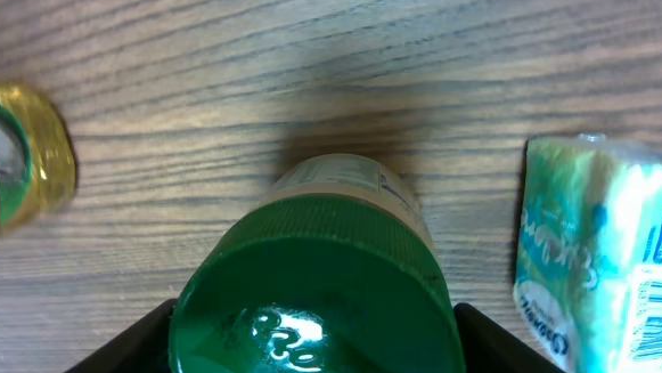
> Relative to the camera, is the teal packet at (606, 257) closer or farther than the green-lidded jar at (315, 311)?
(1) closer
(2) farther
(2)
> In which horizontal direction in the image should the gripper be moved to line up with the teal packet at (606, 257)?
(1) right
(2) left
(1)
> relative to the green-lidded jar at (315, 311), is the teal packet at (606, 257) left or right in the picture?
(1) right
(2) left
(1)
